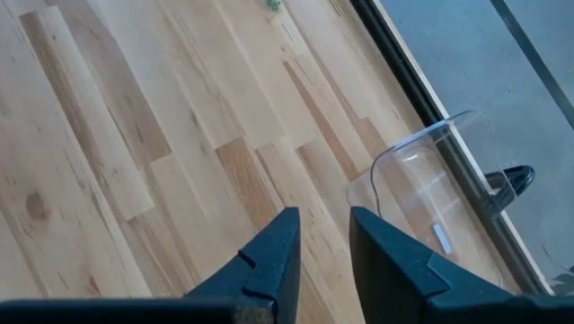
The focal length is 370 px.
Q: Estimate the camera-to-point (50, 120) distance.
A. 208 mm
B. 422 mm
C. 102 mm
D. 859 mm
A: B
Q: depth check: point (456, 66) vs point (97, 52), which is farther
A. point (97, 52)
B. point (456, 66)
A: B
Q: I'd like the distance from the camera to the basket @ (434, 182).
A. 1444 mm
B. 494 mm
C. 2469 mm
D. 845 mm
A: B
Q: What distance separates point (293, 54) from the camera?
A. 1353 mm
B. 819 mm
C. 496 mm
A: C
